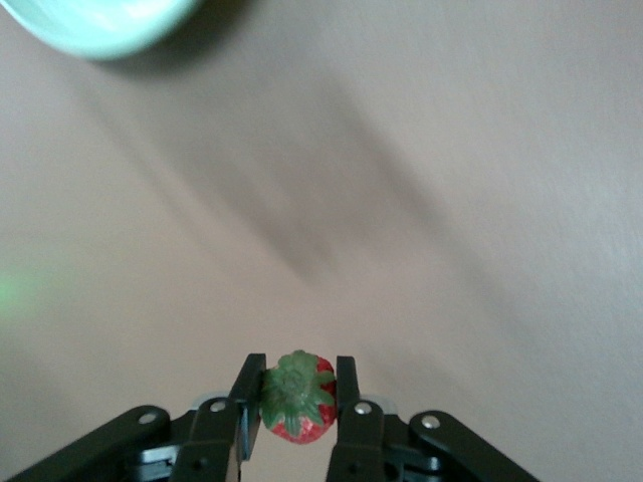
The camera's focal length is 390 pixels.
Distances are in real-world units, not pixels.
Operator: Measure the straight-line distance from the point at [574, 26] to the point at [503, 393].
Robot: They're about 181 millimetres apart.
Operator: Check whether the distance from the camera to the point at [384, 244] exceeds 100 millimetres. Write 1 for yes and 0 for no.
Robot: 1
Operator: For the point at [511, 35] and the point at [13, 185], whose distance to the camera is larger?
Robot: The point at [13, 185] sits farther back.
